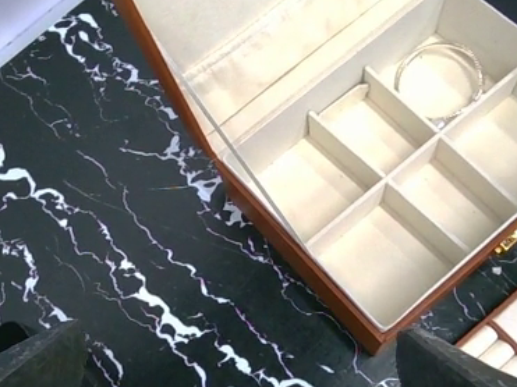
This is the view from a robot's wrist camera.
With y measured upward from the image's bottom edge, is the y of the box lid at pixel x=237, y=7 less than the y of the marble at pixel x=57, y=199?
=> no
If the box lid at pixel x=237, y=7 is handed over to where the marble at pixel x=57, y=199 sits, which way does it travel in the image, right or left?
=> left
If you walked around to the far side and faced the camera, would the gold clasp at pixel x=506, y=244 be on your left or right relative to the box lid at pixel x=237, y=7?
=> left
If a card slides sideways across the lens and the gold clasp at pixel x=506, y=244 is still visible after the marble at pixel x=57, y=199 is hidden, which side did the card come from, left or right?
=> left
